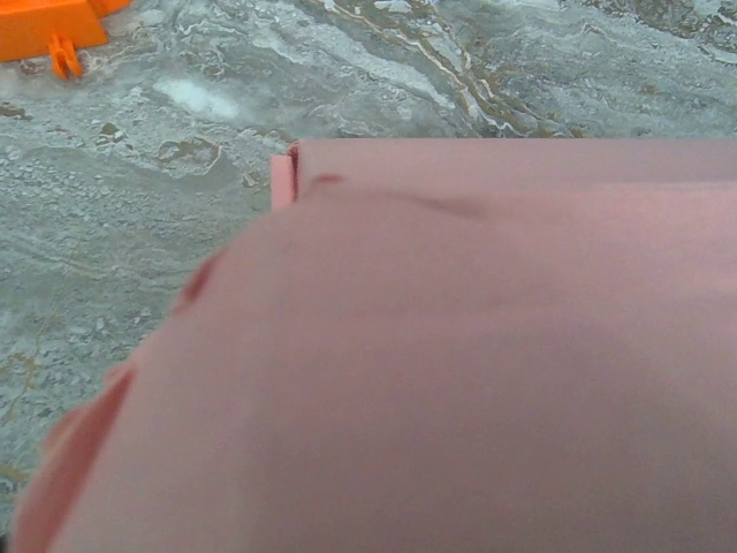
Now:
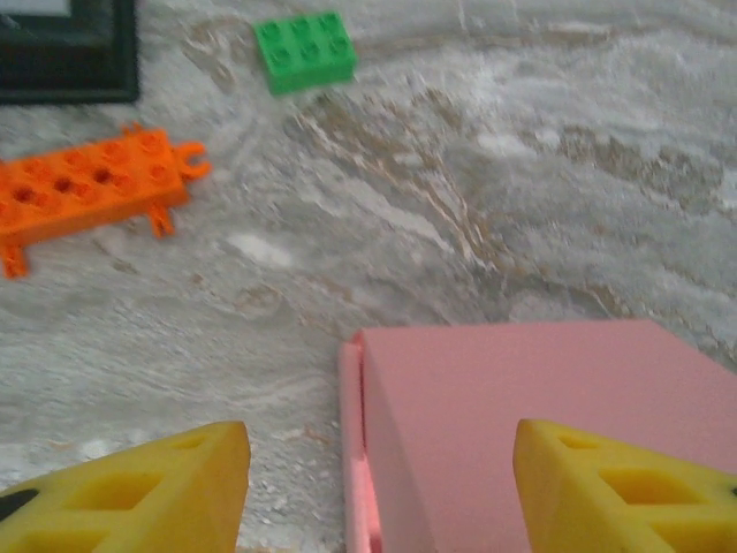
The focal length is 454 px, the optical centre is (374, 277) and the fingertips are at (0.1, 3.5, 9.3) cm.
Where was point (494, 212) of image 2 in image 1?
[507, 66]
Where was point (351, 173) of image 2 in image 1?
[319, 18]
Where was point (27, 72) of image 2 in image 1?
out of view
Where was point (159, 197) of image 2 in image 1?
[59, 21]
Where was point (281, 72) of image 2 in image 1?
out of view
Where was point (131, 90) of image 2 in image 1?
out of view
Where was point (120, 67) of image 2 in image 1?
out of view
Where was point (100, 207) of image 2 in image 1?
out of view
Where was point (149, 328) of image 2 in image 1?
[37, 185]
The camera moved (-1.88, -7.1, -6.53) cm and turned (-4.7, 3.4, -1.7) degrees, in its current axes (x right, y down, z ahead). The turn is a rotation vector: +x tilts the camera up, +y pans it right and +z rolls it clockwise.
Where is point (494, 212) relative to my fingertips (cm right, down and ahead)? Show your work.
Match in image 1: (507, 66)
Lens distortion: small
With the camera's turn undone = (507, 66) rotated by (4.7, -3.4, 1.7) degrees = (490, 27)
Disparity in y = 27 - 212 = -185 px
Pixels from centre = 27 - 277 = -250 px
Depth = (focal length · move down - pixels from centre · move ahead) / disparity = (454 · (-7.1) - (-250) · (-6.53)) / (-185) = (-3223.4 - 1632.5) / (-185) = -4855.9 / (-185) = 26.2 cm
Right of the camera = (x - centre x) · depth / focal length = (494 - 374) · 26.2 / 454 = 6.9 cm
Down from the camera = (y - centre y) · depth / focal length = (212 - 277) · 26.2 / 454 = -3.8 cm
From the fingertips = (right, down, depth) - fingertips = (6.9, -3.8, 26.2) - (0.1, 3.5, 9.3) = (6.8, -7.3, 16.9) cm
If I closed now, would that point be between the fingertips? no
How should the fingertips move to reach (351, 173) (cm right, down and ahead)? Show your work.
Match in image 1: (319, 18)
Lens distortion: small
With the camera's turn undone = (319, 18) rotated by (4.7, -3.4, 1.7) degrees = (297, -39)
Disparity in y = -39 - 173 = -212 px
Pixels from centre = -39 - 277 = -316 px
Depth = (focal length · move down - pixels from centre · move ahead) / disparity = (454 · (-7.1) - (-316) · (-6.53)) / (-212) = (-3223.4 - 2063.48) / (-212) = -5286.88 / (-212) = 24.9 cm
Right of the camera = (x - centre x) · depth / focal length = (351 - 374) · 24.9 / 454 = -1.3 cm
Down from the camera = (y - centre y) · depth / focal length = (173 - 277) · 24.9 / 454 = -5.7 cm
From the fingertips = (right, down, depth) - fingertips = (-1.3, -5.7, 24.9) - (0.1, 3.5, 9.3) = (-1.4, -9.2, 15.6) cm
If I closed now, would that point be between the fingertips? no
